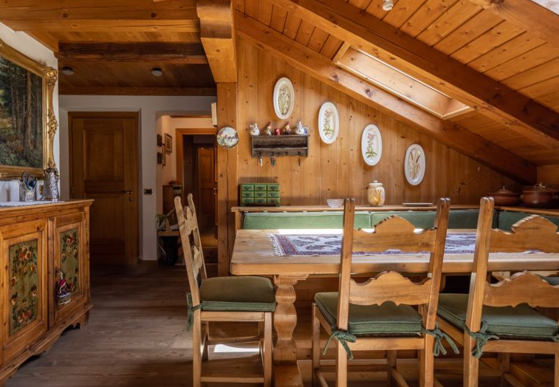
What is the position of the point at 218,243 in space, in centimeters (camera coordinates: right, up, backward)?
(-62, -49, -383)

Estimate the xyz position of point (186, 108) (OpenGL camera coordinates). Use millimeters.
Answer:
(-1243, 1119, -5029)

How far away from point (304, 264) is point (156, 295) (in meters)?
2.52

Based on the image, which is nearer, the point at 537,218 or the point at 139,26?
the point at 537,218

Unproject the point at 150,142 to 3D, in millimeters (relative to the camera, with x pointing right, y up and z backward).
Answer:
(-1723, 676, -5012)

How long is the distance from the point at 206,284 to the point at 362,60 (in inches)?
99.5

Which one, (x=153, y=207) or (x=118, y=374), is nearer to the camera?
(x=118, y=374)

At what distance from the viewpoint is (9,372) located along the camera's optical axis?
1.87 m

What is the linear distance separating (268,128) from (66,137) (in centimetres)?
282

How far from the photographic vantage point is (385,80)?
12.0 feet

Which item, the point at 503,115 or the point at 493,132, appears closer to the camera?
the point at 503,115

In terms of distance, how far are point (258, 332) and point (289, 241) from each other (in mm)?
847

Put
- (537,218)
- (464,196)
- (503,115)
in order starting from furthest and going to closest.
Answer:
(464,196)
(503,115)
(537,218)

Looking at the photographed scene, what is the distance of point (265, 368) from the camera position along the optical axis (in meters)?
1.98

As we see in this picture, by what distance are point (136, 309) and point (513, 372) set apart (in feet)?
9.01

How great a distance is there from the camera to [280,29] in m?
3.52

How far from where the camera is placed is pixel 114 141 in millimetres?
4967

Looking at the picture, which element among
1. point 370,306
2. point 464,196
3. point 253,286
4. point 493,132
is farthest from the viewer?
point 464,196

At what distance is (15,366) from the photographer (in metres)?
1.92

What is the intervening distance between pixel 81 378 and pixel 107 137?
3557 mm

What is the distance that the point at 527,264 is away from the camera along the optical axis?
183 cm

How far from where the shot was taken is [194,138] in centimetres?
840

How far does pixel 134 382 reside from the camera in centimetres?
208
